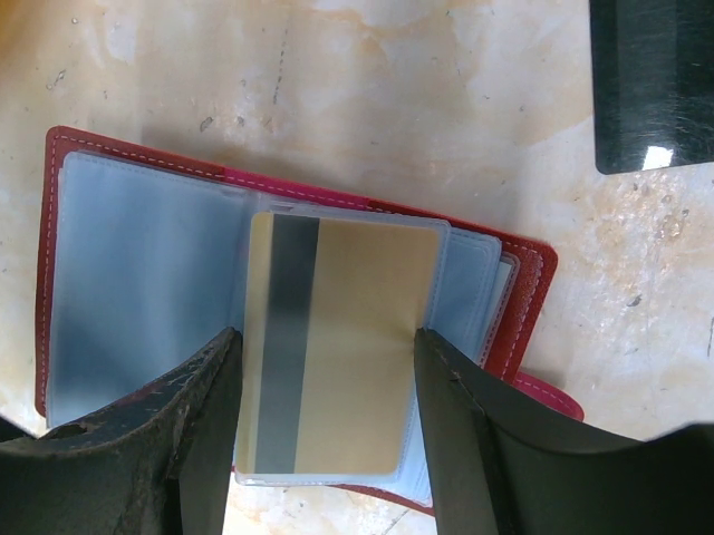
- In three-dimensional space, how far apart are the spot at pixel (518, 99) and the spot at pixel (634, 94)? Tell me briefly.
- Close to 0.028 metres.
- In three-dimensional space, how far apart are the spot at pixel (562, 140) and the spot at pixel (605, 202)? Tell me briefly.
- Close to 0.021 metres.
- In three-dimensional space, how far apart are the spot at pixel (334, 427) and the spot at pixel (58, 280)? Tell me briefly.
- Close to 0.101 metres.
